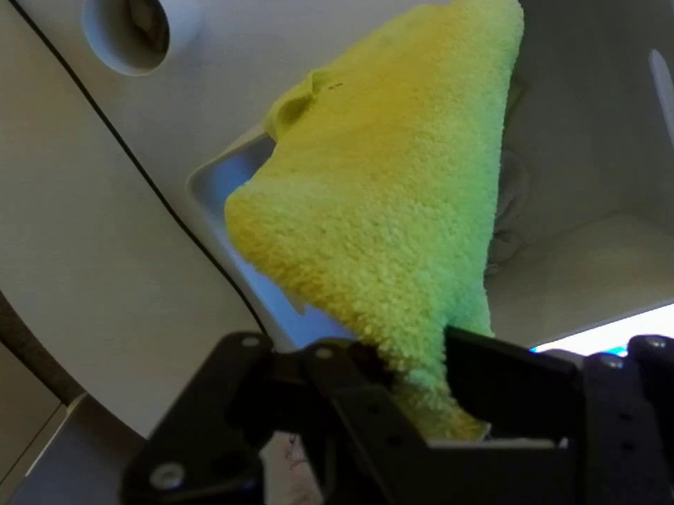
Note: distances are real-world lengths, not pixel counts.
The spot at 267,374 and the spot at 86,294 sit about 28.0 in from each other.
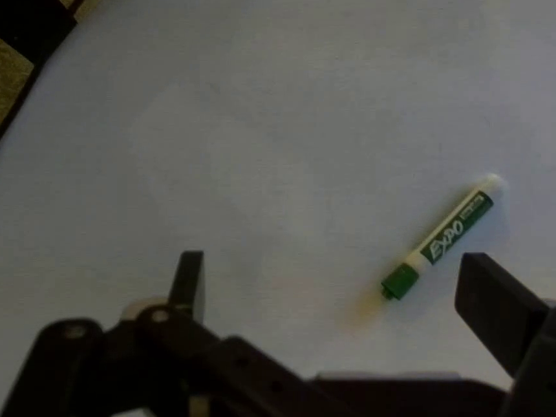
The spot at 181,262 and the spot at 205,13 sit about 11.4 in from each other.
